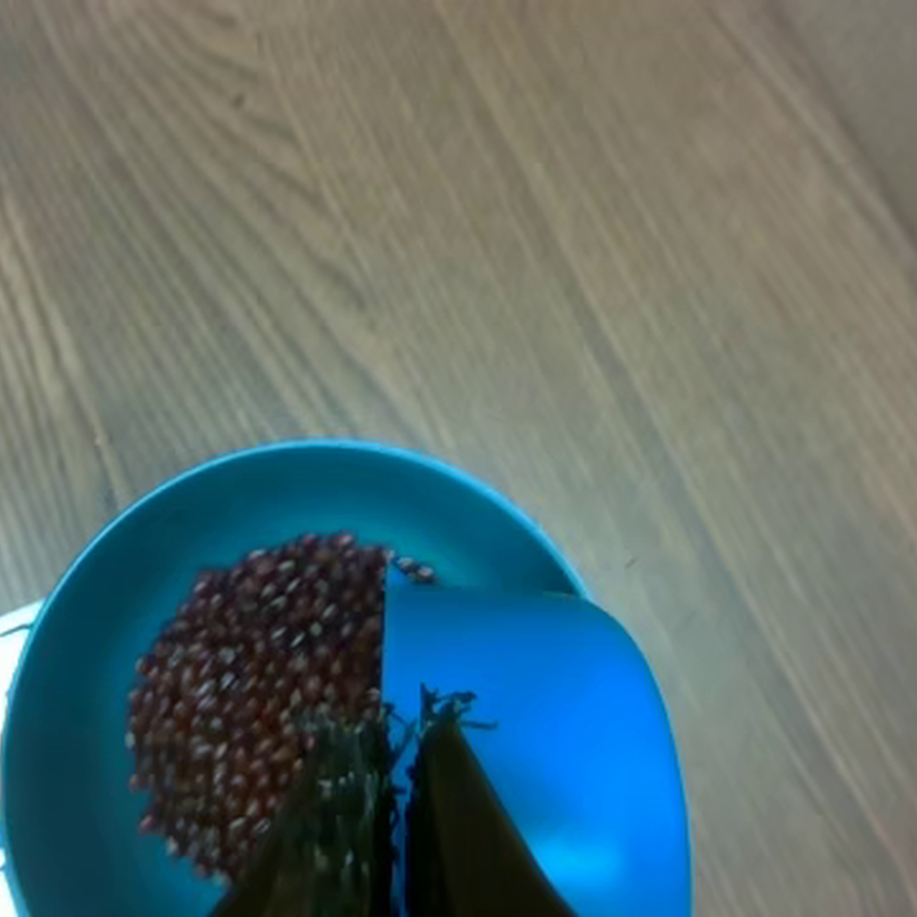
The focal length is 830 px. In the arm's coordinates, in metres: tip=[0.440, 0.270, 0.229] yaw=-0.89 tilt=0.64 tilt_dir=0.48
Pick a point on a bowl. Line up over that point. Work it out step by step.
Bowl: at (322, 485)
Spot straight below the gripper: (336, 668)
Error right in the picture ~ -0.007 m
Error up in the picture ~ 0.057 m
Picture right, in the arm's axes = (cos(yaw), sin(yaw)) = (cos(-0.89), sin(-0.89)) = (0.629, -0.777)
Picture up, in the arm's axes = (-sin(yaw), cos(yaw)) = (0.777, 0.629)
Move = error right * picture right + error up * picture up = -0.007 * (0.629, -0.777) + 0.057 * (0.777, 0.629) = (0.040, 0.041) m
New position = tip + move = (0.440, 0.270) + (0.040, 0.041) = (0.480, 0.311) m
Distance to move = sqrt(0.040**2 + 0.041**2) = 0.057 m
Lined up before moving (within 0.02 m)? 0.057 >= 0.02, so no
